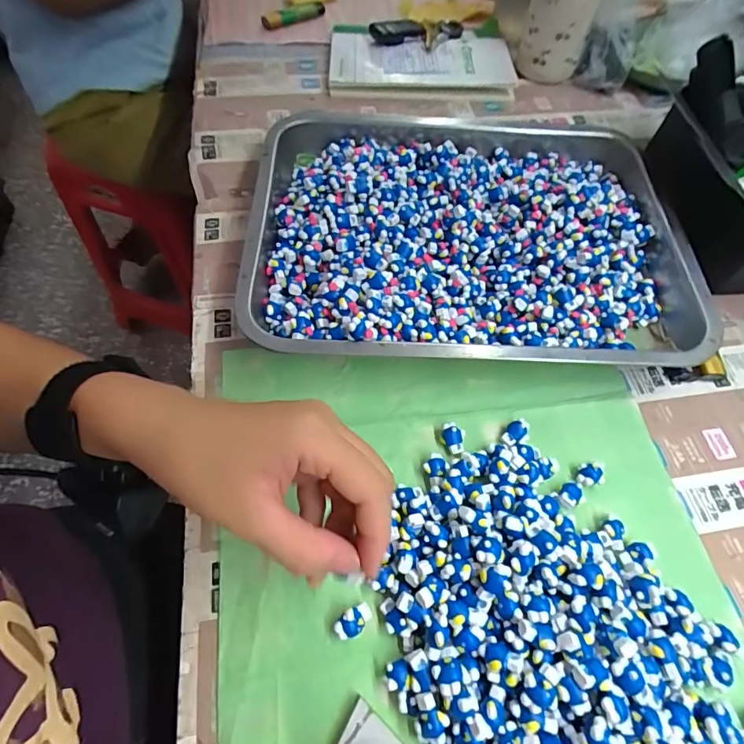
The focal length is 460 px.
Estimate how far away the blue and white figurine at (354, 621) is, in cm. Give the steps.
Endpoints: (368, 605), (337, 637)
True size ≈ 2.5 cm
Size in pixels = √((368 - 337)² + (637 - 605)²) = 45 px
Distance from the camera = focal length · true size / size in pixels = 460 · 2.5 / 45 = 25.6 cm
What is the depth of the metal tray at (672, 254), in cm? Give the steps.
Endpoints: (234, 303), (722, 321)
True size ≈ 42.0 cm
Size in pixels = √((722 - 234)² + (321 - 303)²) = 488 px
Distance from the camera = focal length · true size / size in pixels = 460 · 42.0 / 488 = 39.6 cm
